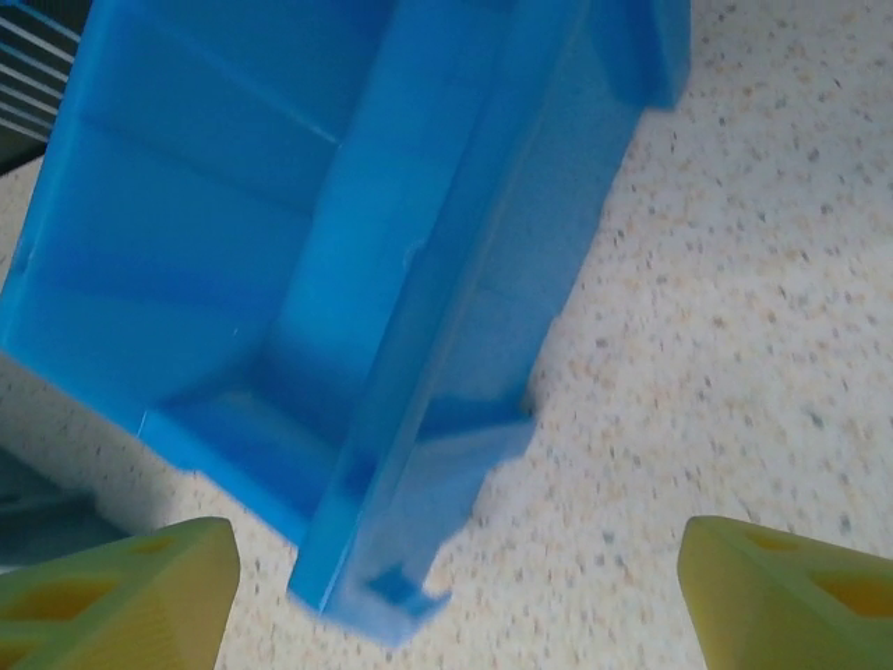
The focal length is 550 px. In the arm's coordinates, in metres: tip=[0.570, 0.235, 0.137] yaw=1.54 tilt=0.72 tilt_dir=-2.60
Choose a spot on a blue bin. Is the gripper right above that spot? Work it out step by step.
Blue bin: pixel (182, 210)
Where the gripper would land: (595, 473)
Gap right in the image: about -0.133 m
Gap up in the image: about 0.098 m
Image right, in the arm's axes = (cos(yaw), sin(yaw)) = (cos(1.54), sin(1.54)) = (0.031, 1.000)
Image up, in the arm's axes = (-sin(yaw), cos(yaw)) = (-1.000, 0.031)
Move = gap right * image right + gap up * image up = -0.133 * (0.031, 1.000) + 0.098 * (-1.000, 0.031) = (-0.102, -0.130) m
Target = tip + move = (0.570, 0.235) + (-0.102, -0.130) = (0.468, 0.105) m
Length of the move = sqrt((-0.102)^2 + (-0.130)^2) = 0.165 m
Lined up (within 0.02 m)? 0.165 >= 0.02, so no
